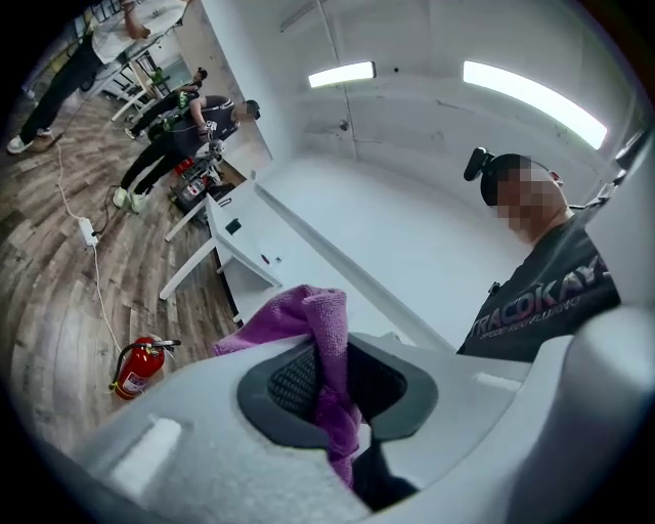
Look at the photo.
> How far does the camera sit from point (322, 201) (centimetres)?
213.8 cm
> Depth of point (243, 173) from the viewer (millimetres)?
3376 mm
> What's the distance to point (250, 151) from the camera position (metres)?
3.680 m
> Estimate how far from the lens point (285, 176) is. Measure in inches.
109.2 in
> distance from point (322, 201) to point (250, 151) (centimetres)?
352.4 cm
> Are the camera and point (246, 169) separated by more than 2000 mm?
yes
